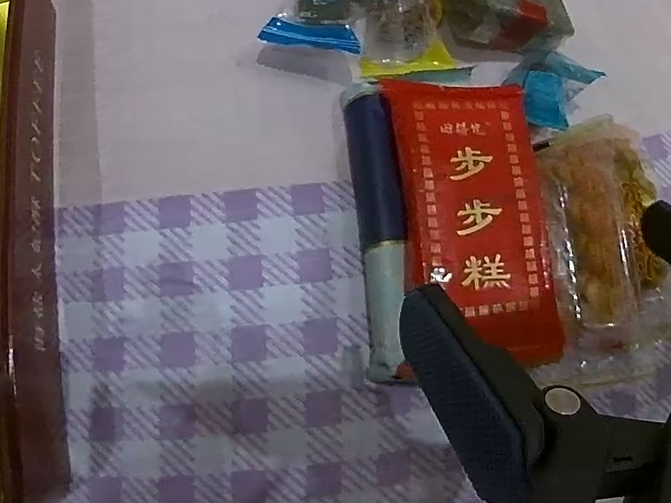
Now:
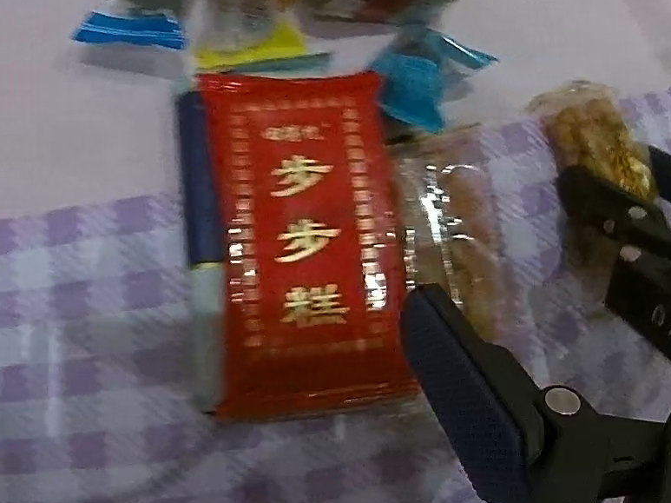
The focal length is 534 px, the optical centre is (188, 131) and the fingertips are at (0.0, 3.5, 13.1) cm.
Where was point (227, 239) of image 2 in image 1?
[407, 217]
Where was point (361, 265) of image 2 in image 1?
[521, 241]
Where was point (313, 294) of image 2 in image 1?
[485, 263]
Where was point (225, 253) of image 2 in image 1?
[407, 226]
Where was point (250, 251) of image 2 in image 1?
[433, 224]
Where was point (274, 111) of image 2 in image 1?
[447, 109]
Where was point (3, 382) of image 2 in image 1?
[171, 348]
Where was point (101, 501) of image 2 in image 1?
[254, 466]
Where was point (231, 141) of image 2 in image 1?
[414, 132]
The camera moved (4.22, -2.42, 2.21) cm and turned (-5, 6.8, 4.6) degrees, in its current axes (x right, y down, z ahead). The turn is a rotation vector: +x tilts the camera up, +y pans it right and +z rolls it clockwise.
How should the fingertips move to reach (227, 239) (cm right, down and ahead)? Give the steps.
In image 1: (407, 217)
Lens distortion: too large to triangulate
Depth: about 15.3 cm
Right of the camera = (x - centre x) * depth / focal length = (227 - 188) * 15.3 / 534 = 1.1 cm
Down from the camera = (y - centre y) * depth / focal length = (239 - 131) * 15.3 / 534 = 3.1 cm
From the fingertips = (right, down, depth) - fingertips = (1.1, 3.1, 15.3) - (0.0, 3.5, 13.1) = (1.1, -0.4, 2.2) cm
If I closed now, would that point be between the fingertips? no
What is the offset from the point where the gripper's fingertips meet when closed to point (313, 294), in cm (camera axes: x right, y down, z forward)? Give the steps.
In image 1: (485, 263)
Lens distortion: significant, but it mostly cancels in the depth
Without the rotation = (485, 263) rotated by (5, -6.8, -4.6) degrees = (410, 189)
Parallax in y = 189 - 294 = -105 px
Pixels from centre = 189 - 131 = 58 px
Depth = (focal length * move down - pixels from centre * move ahead) / parallax = (534 * (-2.42) - 58 * 2.21) / (-105) = (-1292.28 - 128.18) / (-105) = -1420.46 / (-105) = 13.5 cm
Right of the camera: about 3.3 cm
Down from the camera: about 4.4 cm
From the fingertips = (right, down, depth) - fingertips = (3.3, 4.4, 13.5) - (0.0, 3.5, 13.1) = (3.3, 0.9, 0.4) cm
If I closed now, would that point be between the fingertips? maybe
